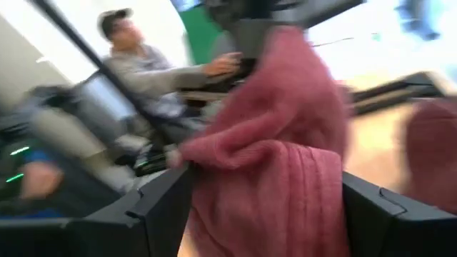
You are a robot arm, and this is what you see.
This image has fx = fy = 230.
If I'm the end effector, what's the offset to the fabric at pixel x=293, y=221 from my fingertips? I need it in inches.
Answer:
right by 0.4, down by 0.1, back by 1.3
